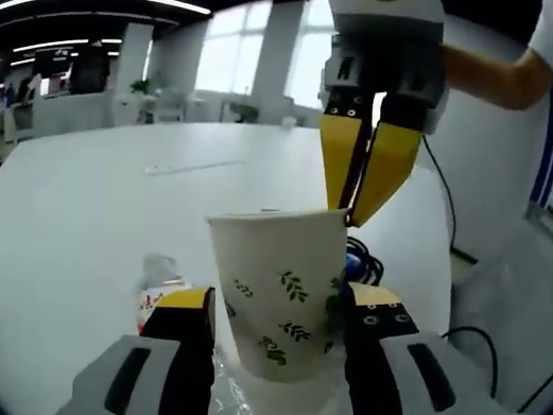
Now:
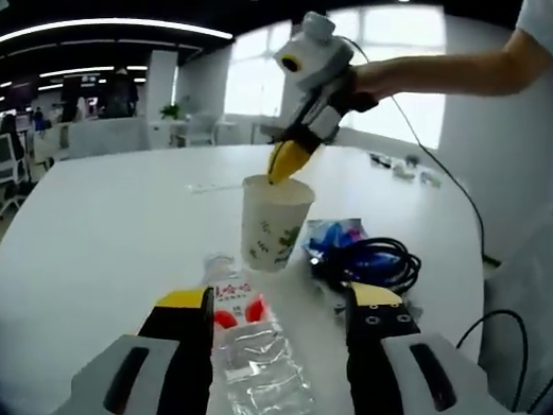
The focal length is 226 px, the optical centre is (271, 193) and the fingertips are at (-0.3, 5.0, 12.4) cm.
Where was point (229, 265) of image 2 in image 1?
[170, 266]
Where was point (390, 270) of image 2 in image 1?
[352, 273]
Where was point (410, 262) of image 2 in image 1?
[371, 265]
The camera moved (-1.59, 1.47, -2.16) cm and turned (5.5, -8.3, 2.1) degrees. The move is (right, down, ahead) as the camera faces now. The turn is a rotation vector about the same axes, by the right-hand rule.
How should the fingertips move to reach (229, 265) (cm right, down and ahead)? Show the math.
Match in image 1: (170, 266)
Lens distortion: too large to triangulate
Estimated depth ~ 19.9 cm
Right of the camera ~ -3.9 cm
Down from the camera ~ 6.7 cm
From the fingertips = (right, down, depth) - fingertips = (-3.9, 6.7, 19.9) - (-0.3, 5.0, 12.4) = (-3.6, 1.7, 7.5) cm
Would the fingertips close on that exact spot? no
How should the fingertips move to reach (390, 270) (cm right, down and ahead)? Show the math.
Match in image 1: (352, 273)
Lens distortion: too large to triangulate
Estimated depth ~ 21.2 cm
Right of the camera ~ 12.9 cm
Down from the camera ~ 8.4 cm
From the fingertips = (right, down, depth) - fingertips = (12.9, 8.4, 21.2) - (-0.3, 5.0, 12.4) = (13.2, 3.4, 8.8) cm
Would the fingertips close on that exact spot? no
